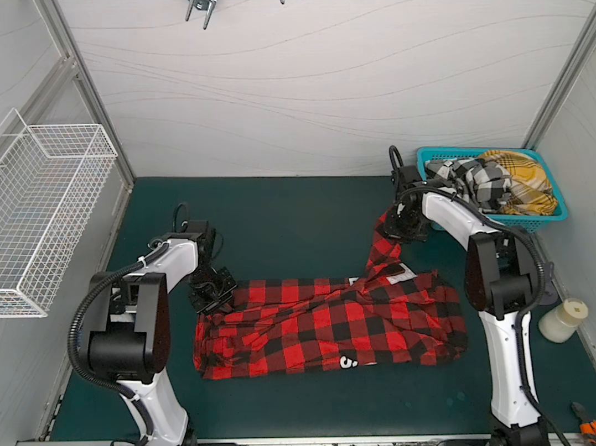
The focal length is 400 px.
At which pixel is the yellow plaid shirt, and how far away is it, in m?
(530, 193), 1.069 m
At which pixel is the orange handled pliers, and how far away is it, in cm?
(586, 425), 78.3 cm
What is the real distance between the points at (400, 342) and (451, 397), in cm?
14.5
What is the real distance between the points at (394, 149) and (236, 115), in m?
0.438
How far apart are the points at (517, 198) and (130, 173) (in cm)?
112.2
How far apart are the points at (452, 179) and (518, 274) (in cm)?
56.2
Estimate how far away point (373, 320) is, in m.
0.908
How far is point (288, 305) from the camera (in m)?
0.935
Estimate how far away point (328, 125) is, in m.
1.144
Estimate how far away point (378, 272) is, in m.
0.987
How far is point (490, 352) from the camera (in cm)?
67.8
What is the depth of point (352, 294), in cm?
94.4
